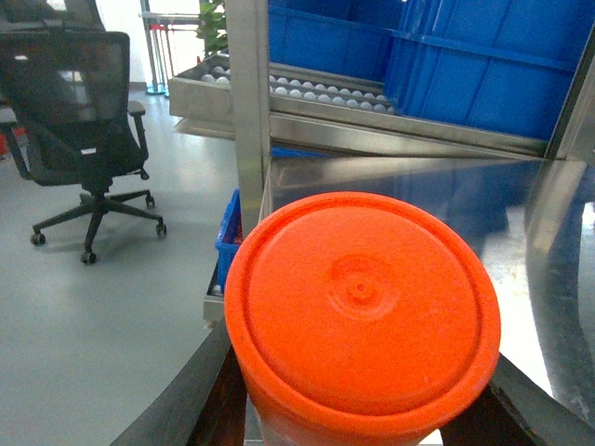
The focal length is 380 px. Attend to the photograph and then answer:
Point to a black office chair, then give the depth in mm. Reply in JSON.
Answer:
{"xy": [79, 122], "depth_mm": 1609}

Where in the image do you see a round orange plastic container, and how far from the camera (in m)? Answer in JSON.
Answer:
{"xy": [362, 311], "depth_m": 0.065}

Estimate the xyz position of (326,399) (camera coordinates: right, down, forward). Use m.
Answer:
(0.004, 0.027, 0.060)

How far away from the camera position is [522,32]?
707 millimetres

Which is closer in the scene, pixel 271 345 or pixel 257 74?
pixel 271 345

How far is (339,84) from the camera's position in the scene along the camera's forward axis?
113.1 centimetres

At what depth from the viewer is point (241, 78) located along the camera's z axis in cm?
64.9

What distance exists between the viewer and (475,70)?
2.441 ft

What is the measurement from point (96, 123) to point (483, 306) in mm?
1914

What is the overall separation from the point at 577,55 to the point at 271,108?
1.973 ft

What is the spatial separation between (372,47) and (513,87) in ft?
1.752

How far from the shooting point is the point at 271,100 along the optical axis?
740 millimetres

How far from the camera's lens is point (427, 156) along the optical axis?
75.2 cm

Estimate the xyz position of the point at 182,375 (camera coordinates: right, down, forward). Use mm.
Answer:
(-23, 27, 70)

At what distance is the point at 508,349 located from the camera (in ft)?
1.018

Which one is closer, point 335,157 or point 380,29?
point 335,157

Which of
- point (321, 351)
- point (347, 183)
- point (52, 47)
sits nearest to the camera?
point (321, 351)

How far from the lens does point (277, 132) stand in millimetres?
723

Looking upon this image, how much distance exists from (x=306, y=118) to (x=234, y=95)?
14.4 cm
